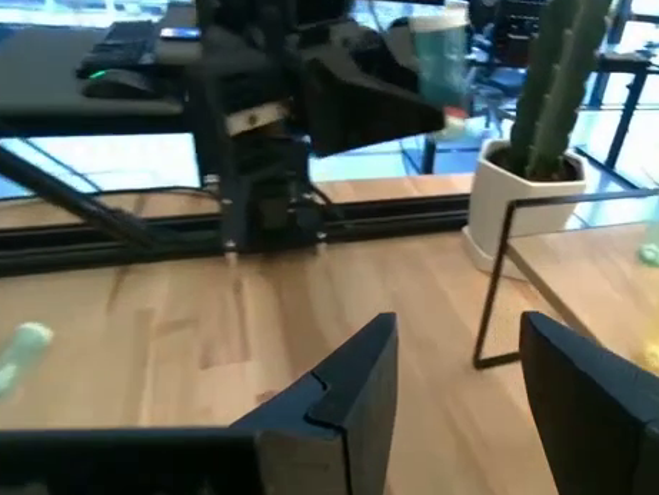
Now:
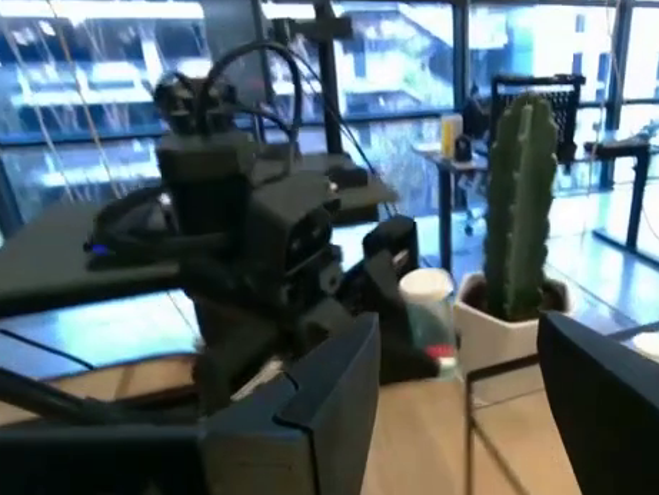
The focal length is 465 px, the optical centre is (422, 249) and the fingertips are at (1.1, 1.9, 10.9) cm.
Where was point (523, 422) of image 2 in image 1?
[553, 254]
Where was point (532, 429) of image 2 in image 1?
[560, 260]
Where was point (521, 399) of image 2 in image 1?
[549, 236]
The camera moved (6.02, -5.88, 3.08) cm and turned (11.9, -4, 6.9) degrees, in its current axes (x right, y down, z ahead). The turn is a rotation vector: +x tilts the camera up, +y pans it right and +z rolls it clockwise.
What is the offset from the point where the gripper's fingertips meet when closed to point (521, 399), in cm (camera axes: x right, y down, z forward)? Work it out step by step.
Same point in image 1: (549, 236)
Lens distortion: small
With the camera's turn undone = (549, 236) rotated by (-11.9, 4, -6.9) degrees = (590, 316)
Parallax in y = 316 - 399 = -83 px
Pixels from centre = 316 - 249 = 67 px
Depth = (focal length × move down - pixels from centre × move ahead) / parallax = (465 × (-5.88) - 67 × 3.08) / (-83) = (-2734.2 - 206.36) / (-83) = -2940.56 / (-83) = 35.4 cm
Right of the camera = (x - centre x) × depth / focal length = (521 - 422) × 35.4 / 465 = 7.5 cm
Down from the camera = (y - centre y) × depth / focal length = (399 - 249) × 35.4 / 465 = 11.4 cm
Offset = (right, down, depth) - fingertips = (7.5, 11.4, 35.4) - (1.1, 1.9, 10.9) = (6.4, 9.5, 24.5) cm
Would the fingertips close on that exact spot? no
